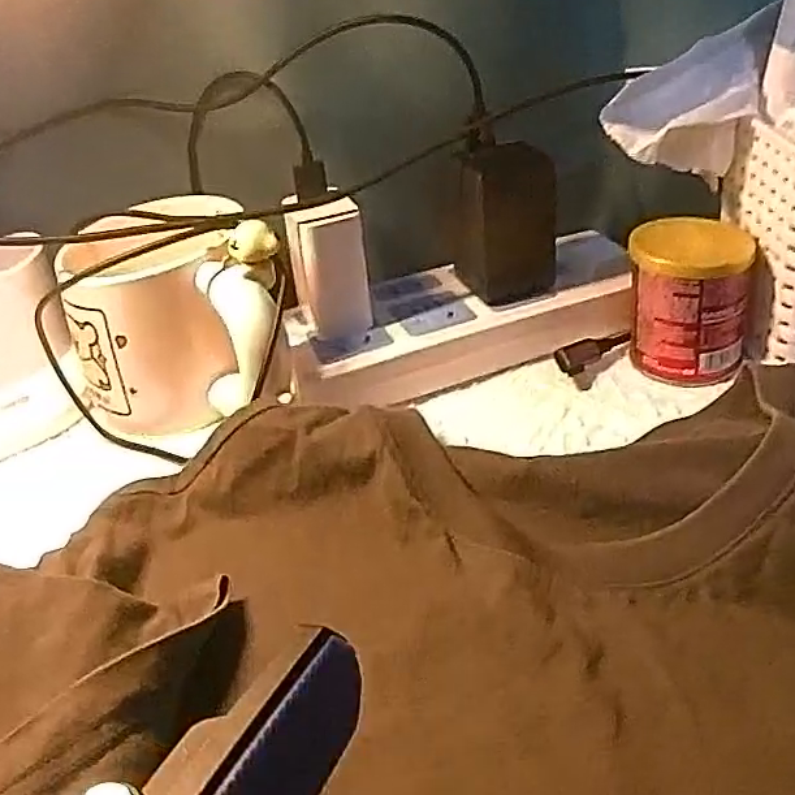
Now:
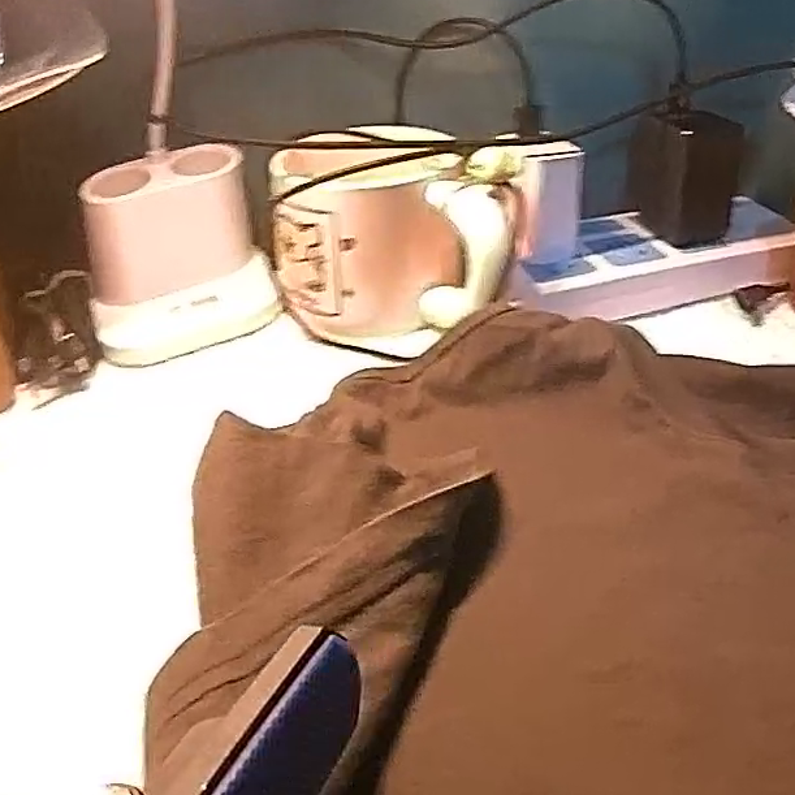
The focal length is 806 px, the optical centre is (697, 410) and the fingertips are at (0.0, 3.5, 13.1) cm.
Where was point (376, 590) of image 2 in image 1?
[83, 756]
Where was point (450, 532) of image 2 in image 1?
[172, 685]
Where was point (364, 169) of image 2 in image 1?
[135, 257]
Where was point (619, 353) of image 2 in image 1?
[388, 450]
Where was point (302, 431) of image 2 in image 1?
[51, 566]
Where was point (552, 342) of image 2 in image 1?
[312, 443]
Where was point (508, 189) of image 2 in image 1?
[270, 266]
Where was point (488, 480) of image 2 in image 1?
[228, 616]
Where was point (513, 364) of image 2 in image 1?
[274, 471]
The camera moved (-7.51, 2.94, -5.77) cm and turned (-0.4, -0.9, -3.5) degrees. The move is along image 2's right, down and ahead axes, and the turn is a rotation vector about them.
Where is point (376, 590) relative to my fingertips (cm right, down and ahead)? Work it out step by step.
Match in image 1: (83, 756)
Lens distortion: too large to triangulate
Estimated depth ≈ 21.6 cm
Right of the camera ≈ -9.3 cm
Down from the camera ≈ 5.2 cm
From the fingertips = (right, down, depth) - fingertips = (-9.3, 5.2, 21.6) - (0.0, 3.5, 13.1) = (-9.3, 1.7, 8.5) cm
Is that point where the fingertips would close? no
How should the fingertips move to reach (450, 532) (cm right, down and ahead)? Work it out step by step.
Match in image 1: (172, 685)
Lens distortion: too large to triangulate
Estimated depth ≈ 24.9 cm
Right of the camera ≈ -8.0 cm
Down from the camera ≈ 3.9 cm
From the fingertips = (right, down, depth) - fingertips = (-8.0, 3.9, 24.9) - (0.0, 3.5, 13.1) = (-8.0, 0.4, 11.8) cm
Is that point where the fingertips would close? no
